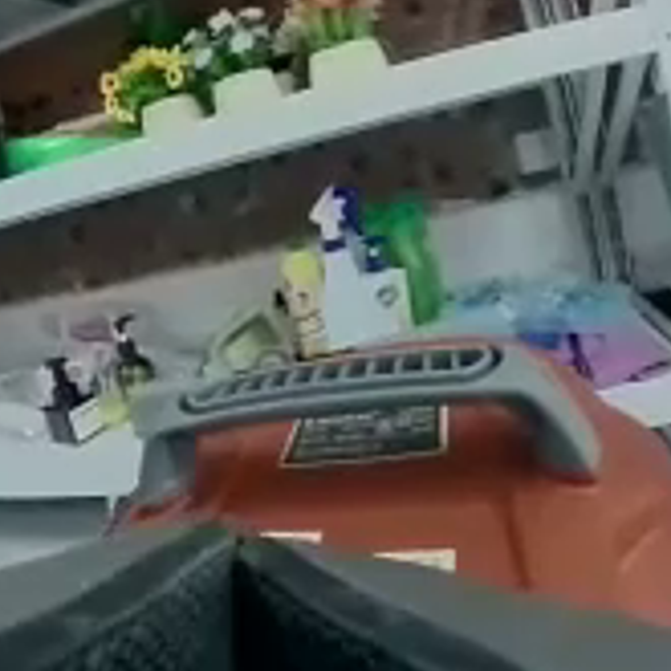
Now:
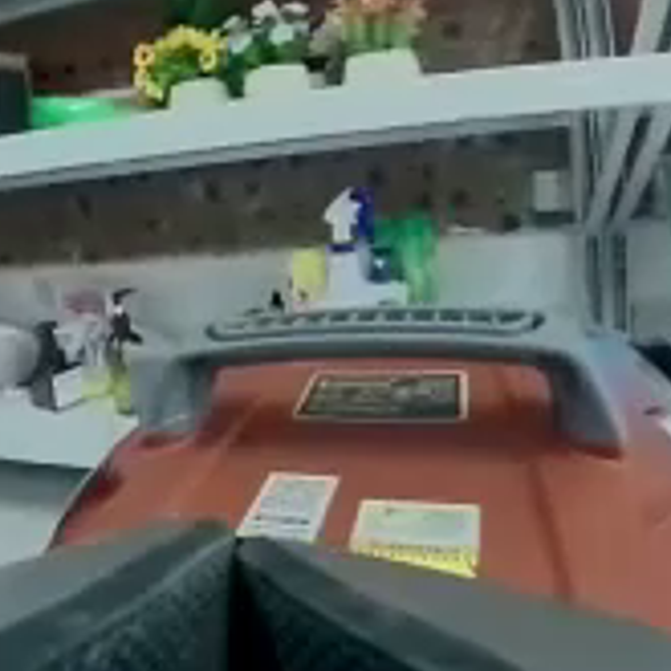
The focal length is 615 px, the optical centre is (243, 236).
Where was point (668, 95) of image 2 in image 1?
[632, 50]
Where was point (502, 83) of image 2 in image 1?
[465, 63]
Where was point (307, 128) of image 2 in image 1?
[282, 133]
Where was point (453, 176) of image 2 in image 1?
[435, 152]
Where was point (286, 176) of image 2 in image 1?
[272, 175]
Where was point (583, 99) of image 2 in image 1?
[549, 67]
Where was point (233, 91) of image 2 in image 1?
[204, 106]
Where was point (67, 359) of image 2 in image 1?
[80, 392]
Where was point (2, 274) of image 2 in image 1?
[6, 312]
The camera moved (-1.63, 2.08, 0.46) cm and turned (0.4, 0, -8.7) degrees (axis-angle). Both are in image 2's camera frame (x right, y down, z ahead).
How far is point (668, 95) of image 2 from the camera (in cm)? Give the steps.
In image 1: (632, 50)
Lens distortion: too large to triangulate
Depth by eye ≈ 58.2 cm
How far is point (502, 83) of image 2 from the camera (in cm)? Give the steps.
In image 1: (465, 63)
Lens distortion: too large to triangulate
Depth by eye ≈ 63.5 cm
